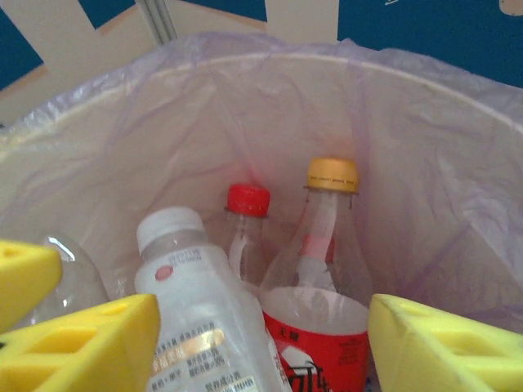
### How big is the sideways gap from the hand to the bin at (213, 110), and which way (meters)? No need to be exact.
left by 0.03 meters

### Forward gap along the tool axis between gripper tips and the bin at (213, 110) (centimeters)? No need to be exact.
11 centimeters

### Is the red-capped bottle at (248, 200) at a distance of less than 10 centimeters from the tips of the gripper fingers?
no

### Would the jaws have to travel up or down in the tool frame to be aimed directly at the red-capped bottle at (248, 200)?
down

